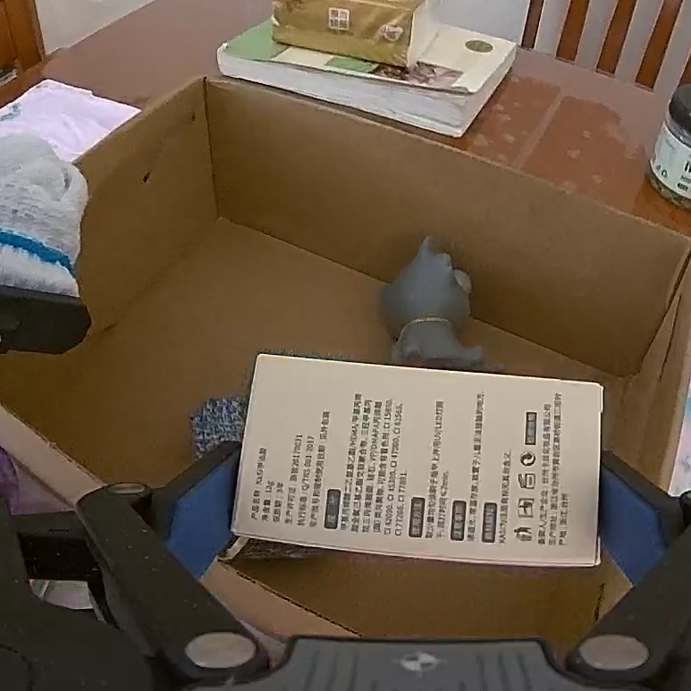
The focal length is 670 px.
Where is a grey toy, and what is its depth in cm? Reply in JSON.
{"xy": [429, 298], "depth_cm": 33.2}
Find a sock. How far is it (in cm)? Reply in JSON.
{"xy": [12, 213], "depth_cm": 16.8}
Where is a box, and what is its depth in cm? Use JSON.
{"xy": [354, 15], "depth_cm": 51.4}
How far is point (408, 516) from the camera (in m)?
0.118
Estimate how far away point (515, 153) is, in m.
0.510
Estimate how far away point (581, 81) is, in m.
0.607
